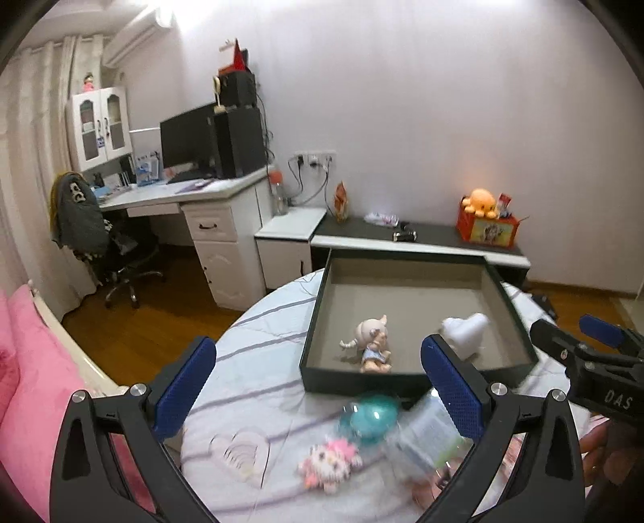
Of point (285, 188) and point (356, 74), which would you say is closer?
point (356, 74)

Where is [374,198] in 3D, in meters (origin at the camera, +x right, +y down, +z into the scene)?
(0.343, -0.390, 1.384)

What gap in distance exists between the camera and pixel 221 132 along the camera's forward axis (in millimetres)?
1048

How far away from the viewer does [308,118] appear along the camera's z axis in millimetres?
1230

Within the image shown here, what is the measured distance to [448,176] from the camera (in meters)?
1.19

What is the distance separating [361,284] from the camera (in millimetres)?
417

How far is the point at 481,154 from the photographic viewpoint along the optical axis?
1.06m

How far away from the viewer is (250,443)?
200mm

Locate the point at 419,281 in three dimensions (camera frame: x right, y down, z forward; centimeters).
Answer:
(18.0, 2.9, 40.7)

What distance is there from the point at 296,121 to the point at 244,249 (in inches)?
31.09

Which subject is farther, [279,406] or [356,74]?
[356,74]

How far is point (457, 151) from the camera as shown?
3.615 feet

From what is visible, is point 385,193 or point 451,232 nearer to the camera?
point 451,232

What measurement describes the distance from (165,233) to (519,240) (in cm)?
289.7

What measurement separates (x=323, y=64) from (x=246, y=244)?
1.08 meters

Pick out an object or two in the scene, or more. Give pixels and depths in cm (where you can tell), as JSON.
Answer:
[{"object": "teal ball", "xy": [372, 419], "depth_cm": 20.1}, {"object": "tray", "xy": [318, 322]}]

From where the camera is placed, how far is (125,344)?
1.15m

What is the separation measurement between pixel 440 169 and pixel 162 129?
1.80 metres
